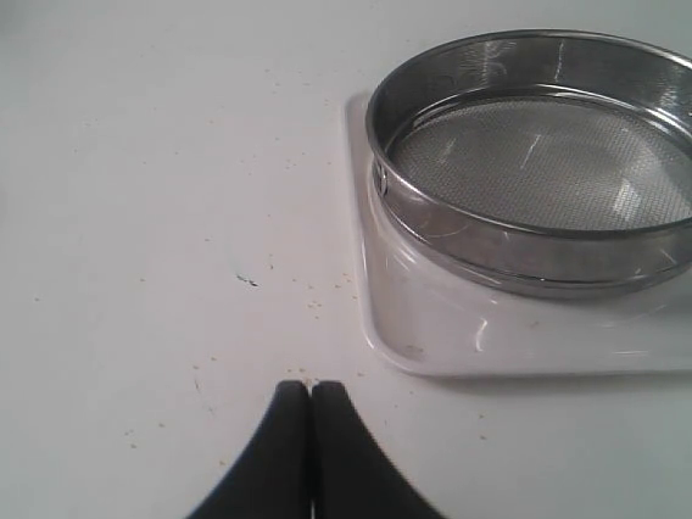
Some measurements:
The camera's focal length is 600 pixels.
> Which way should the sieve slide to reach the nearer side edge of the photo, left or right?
right
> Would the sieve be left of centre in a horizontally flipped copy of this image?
yes
